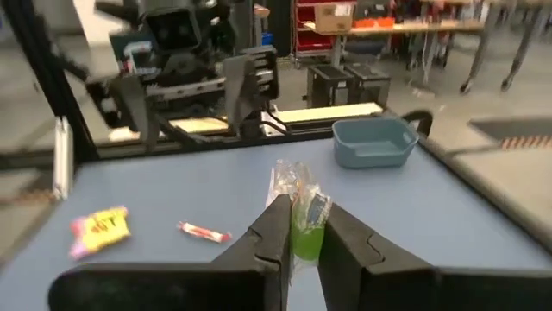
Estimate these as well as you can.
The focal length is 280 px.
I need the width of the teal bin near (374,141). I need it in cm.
16.2
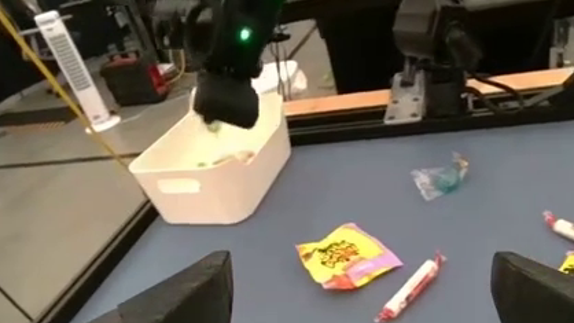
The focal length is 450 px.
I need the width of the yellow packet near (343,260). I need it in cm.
7.2
